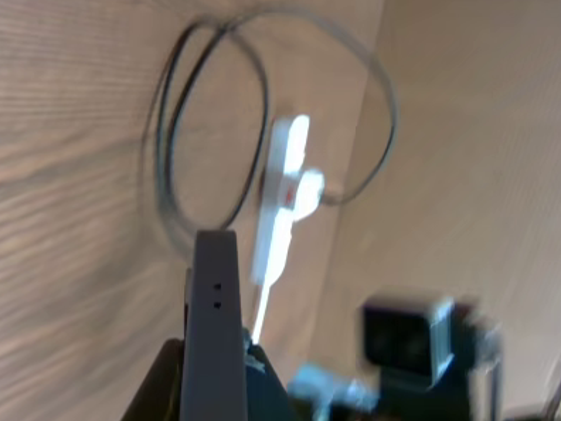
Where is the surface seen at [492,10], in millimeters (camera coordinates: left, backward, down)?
(-332, -765, -317)

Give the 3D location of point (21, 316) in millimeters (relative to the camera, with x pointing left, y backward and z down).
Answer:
(154, -258, 64)

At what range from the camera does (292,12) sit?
1.609ft

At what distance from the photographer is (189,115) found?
36.5 cm

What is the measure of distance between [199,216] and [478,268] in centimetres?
60.7

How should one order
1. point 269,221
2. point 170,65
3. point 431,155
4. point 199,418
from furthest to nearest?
point 431,155
point 269,221
point 170,65
point 199,418

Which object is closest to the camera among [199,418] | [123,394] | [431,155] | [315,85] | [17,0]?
[199,418]

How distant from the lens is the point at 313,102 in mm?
629

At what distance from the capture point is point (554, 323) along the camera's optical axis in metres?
0.824

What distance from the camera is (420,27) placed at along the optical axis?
0.810 m

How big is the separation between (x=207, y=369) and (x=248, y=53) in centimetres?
39.5

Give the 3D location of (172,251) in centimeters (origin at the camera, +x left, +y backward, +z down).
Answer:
(9.5, -39.6, 3.6)

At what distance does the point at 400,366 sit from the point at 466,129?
0.648m

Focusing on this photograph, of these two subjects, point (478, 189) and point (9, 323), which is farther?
point (478, 189)

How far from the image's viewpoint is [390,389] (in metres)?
0.264

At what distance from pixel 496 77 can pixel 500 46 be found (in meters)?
0.048

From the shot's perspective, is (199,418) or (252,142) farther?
(252,142)

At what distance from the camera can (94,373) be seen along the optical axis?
0.338 m

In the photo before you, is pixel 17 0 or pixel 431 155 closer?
pixel 17 0

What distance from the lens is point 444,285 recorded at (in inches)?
34.74

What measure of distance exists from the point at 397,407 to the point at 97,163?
229 millimetres

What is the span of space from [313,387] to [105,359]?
78.5 cm

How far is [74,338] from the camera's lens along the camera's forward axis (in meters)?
0.307
